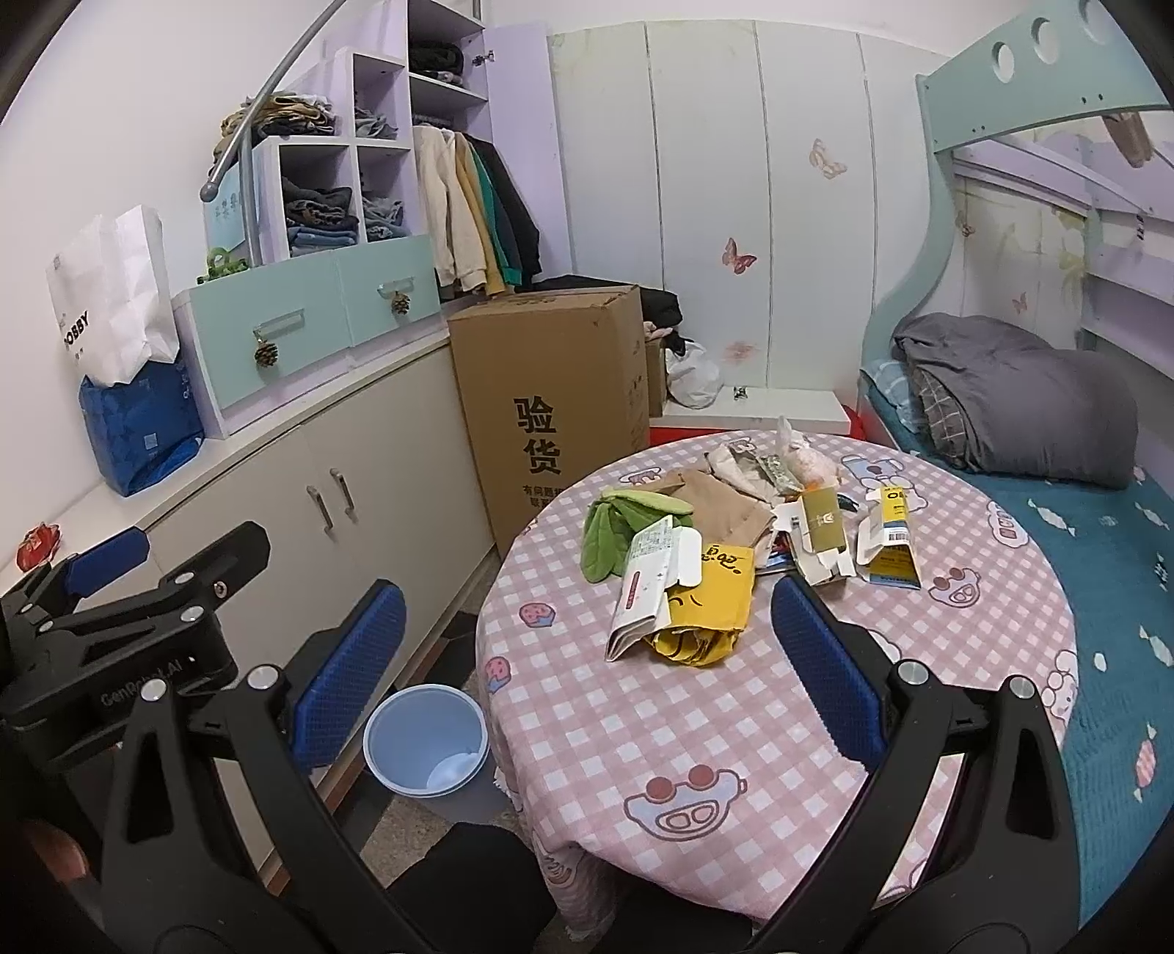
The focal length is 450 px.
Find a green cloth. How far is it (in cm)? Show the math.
Pixel: (613, 528)
Endpoints: (580, 556), (665, 495)
Apparent size = √((665 − 580)² + (556 − 495)²) = 105 px
Real size ≈ 9.1 cm
Depth = focal length × real size ÷ apparent size = 450 × 9.1 ÷ 105 = 39.0 cm
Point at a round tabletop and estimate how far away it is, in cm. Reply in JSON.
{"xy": [734, 703], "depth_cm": 24.8}
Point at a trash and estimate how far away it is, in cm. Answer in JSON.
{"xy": [741, 535], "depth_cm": 34.2}
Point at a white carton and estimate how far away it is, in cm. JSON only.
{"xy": [651, 579], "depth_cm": 29.4}
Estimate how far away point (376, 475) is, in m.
0.912
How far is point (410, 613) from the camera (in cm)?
102.7
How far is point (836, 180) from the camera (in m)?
1.182
